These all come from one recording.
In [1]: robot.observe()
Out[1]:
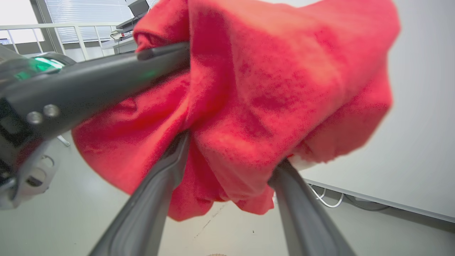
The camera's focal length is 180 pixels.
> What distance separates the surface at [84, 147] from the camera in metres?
0.093
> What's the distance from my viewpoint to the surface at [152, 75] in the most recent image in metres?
0.083
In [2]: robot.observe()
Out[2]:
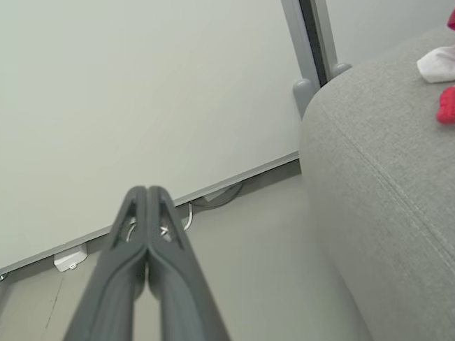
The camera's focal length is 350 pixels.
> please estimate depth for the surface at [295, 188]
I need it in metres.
0.888
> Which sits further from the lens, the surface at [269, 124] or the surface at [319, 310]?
surface at [269, 124]
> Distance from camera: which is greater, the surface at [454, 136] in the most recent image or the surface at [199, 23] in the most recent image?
surface at [199, 23] in the most recent image
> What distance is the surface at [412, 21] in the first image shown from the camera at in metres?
0.387
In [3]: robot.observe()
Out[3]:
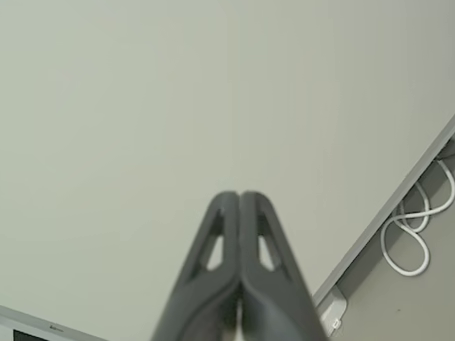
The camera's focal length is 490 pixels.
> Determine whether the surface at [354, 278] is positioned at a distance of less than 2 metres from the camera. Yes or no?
yes
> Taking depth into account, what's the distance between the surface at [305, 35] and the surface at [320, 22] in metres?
0.027
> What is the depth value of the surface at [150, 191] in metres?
0.835
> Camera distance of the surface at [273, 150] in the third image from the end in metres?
0.074
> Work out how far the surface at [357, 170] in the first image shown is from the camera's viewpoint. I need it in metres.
0.598
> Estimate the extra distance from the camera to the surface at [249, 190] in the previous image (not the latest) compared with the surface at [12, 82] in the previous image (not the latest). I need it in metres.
0.301
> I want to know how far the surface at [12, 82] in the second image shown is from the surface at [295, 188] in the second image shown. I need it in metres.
0.689
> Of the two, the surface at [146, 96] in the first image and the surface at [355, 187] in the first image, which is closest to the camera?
surface at [146, 96] in the first image
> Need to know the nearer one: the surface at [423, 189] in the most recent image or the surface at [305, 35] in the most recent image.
surface at [305, 35] in the most recent image
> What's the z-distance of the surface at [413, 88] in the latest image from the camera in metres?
0.753
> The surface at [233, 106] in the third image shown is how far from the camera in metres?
0.761
